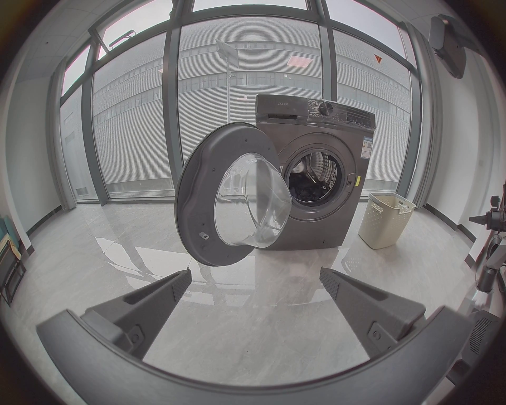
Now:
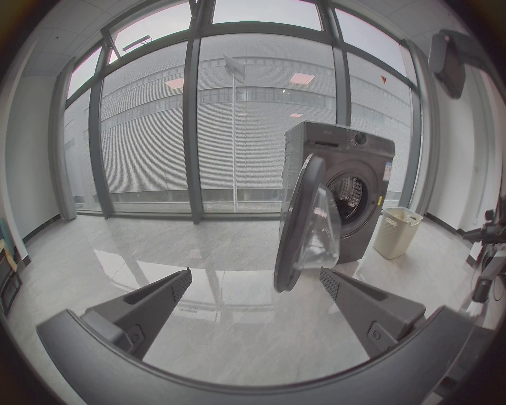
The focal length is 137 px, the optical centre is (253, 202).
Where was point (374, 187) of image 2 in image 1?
[350, 165]
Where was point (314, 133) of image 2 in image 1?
[266, 105]
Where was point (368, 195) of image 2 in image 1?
[342, 174]
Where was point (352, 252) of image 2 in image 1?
[328, 236]
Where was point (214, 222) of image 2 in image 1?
hidden
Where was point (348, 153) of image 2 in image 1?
[310, 126]
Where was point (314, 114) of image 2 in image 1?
[298, 93]
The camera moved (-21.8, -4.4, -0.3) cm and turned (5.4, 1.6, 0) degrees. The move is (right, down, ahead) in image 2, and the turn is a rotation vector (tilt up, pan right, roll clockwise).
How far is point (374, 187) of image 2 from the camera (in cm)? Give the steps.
Same point in image 1: (350, 165)
Lens distortion: too large to triangulate
Depth by eye ≈ 61.4 cm
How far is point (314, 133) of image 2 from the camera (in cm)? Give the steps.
Same point in image 1: (266, 105)
Lens distortion: too large to triangulate
Depth by eye ≈ 51.8 cm
